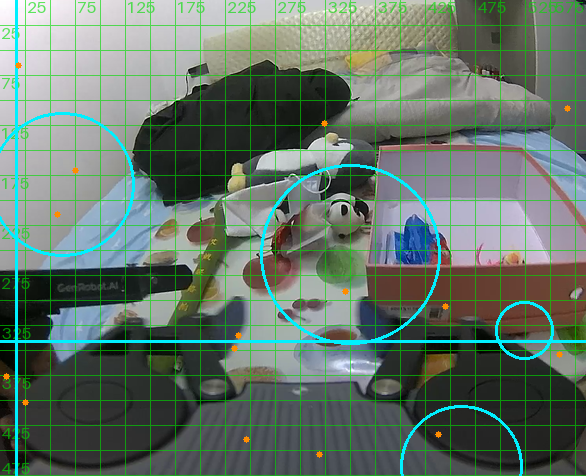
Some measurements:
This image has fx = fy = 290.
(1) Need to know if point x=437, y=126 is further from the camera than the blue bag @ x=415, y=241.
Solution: Yes
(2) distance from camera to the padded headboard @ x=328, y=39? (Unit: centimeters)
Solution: 168.4
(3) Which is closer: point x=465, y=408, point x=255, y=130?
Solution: point x=465, y=408
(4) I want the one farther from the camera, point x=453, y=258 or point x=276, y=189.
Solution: point x=276, y=189
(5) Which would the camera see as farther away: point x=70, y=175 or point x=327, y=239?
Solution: point x=70, y=175
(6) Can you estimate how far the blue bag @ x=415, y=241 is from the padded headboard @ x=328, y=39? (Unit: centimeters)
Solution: 187.2
